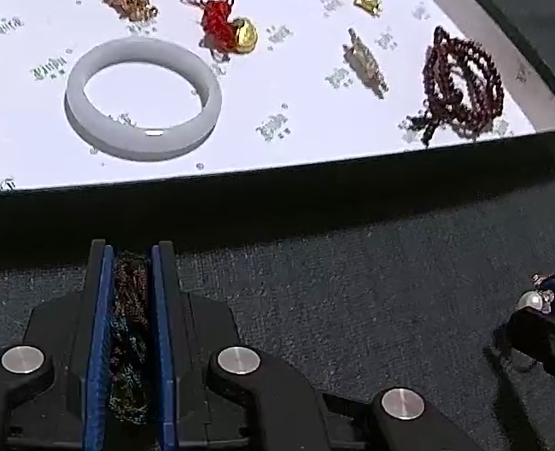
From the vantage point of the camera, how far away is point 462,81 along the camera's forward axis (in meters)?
0.308

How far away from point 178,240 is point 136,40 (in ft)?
0.347

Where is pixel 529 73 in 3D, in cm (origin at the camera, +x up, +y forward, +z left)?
(8.5, 30.0, -16.6)

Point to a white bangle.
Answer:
(143, 99)

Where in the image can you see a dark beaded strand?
(131, 338)

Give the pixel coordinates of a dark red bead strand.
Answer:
(462, 86)

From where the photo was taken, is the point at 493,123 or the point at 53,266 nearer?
the point at 53,266

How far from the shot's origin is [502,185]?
26.6 centimetres

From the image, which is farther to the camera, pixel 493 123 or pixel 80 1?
pixel 493 123

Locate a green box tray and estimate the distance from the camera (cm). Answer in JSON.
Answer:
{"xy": [347, 180], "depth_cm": 20.1}

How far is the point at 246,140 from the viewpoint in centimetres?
23.0

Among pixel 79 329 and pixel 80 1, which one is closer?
pixel 79 329

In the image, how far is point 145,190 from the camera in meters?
0.162

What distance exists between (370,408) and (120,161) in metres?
0.158

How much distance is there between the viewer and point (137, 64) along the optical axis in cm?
23.7

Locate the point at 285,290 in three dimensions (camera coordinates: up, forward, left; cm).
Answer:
(-2.4, 19.6, -0.4)

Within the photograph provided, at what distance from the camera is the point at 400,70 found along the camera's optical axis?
29.5cm

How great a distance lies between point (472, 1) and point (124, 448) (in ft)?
1.109

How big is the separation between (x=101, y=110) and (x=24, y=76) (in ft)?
0.140

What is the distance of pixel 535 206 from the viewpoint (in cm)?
26.6

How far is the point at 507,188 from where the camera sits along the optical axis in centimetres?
26.6
